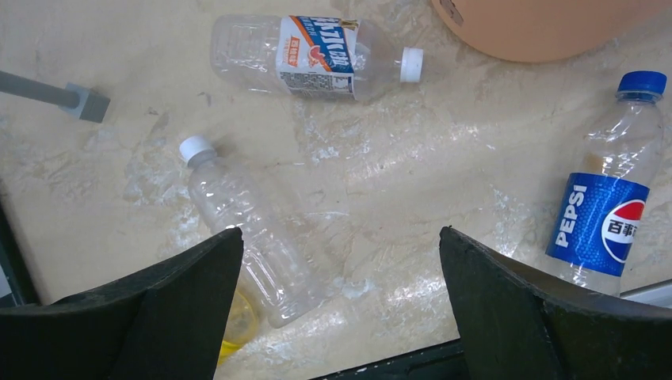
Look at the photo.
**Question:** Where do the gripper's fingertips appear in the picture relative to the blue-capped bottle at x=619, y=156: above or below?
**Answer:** Below

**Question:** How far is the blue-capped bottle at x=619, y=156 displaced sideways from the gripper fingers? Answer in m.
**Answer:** 0.229 m to the right

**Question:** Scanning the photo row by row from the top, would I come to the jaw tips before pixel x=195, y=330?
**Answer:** Yes

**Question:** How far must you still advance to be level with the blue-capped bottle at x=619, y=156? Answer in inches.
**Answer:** About 5.2 in

